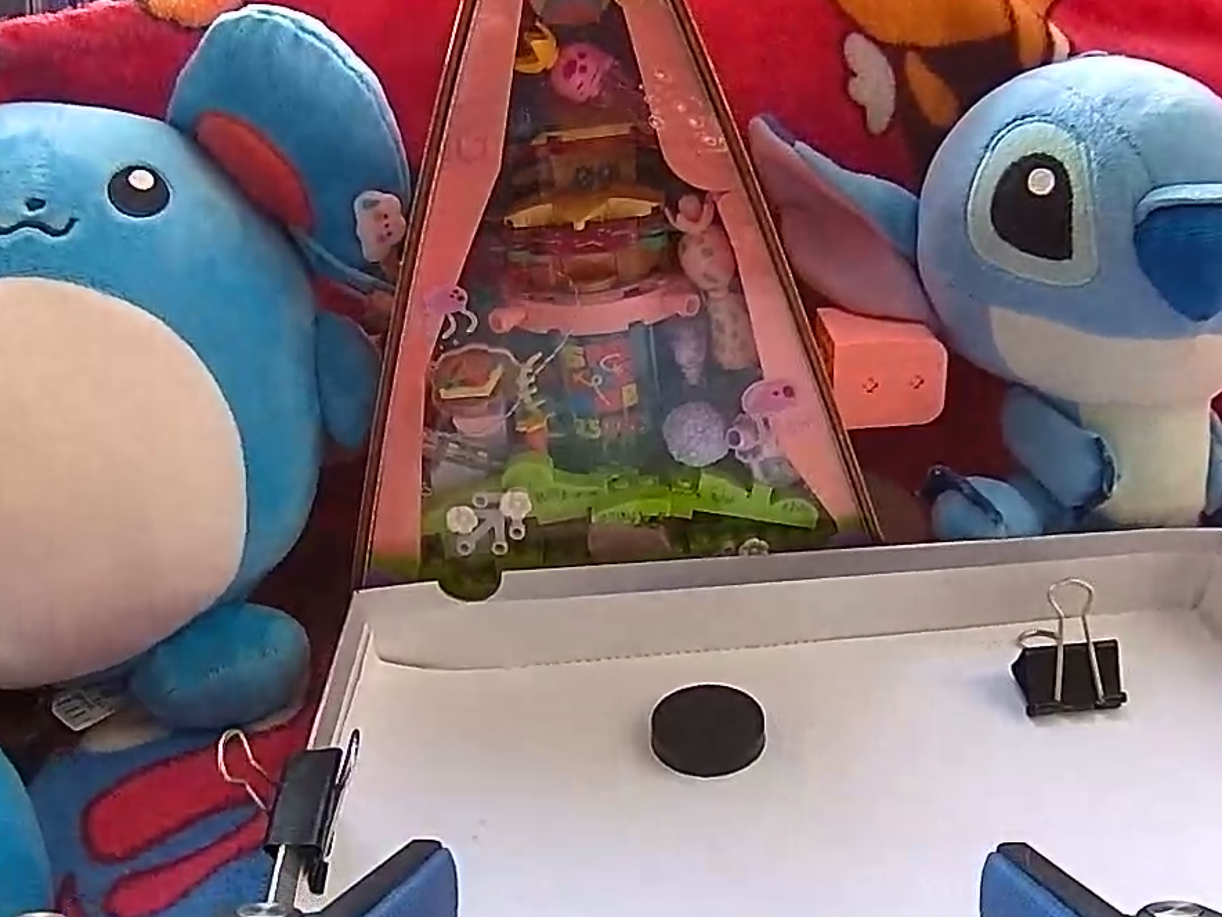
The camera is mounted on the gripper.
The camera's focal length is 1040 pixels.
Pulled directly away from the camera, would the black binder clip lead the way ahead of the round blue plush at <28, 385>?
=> yes
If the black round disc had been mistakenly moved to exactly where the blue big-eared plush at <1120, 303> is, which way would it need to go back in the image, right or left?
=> left
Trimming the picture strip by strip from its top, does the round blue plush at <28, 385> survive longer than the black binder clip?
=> no
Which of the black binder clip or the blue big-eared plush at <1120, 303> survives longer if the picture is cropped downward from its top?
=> the black binder clip
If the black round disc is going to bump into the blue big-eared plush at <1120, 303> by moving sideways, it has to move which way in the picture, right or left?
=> right
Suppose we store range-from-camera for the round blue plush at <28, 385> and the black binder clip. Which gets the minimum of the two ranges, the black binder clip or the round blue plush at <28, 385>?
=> the round blue plush
